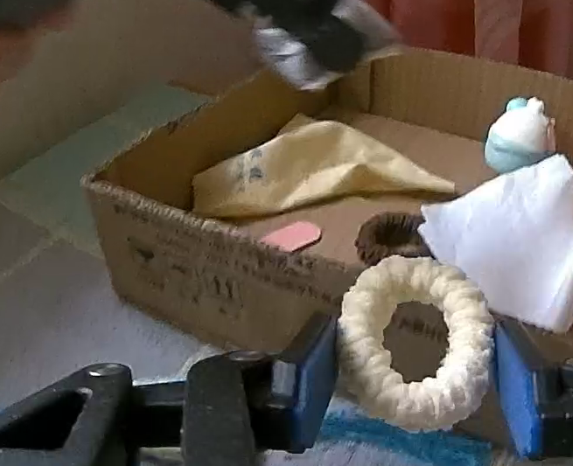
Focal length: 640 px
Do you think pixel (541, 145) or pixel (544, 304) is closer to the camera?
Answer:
pixel (544, 304)
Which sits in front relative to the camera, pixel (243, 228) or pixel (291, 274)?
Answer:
pixel (291, 274)
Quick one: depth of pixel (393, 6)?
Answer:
approx. 70.4 centimetres
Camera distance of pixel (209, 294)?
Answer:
approx. 30.6 centimetres
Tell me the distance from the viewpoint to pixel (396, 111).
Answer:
approx. 48.2 centimetres
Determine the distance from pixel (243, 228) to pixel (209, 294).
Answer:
approx. 8.2 centimetres
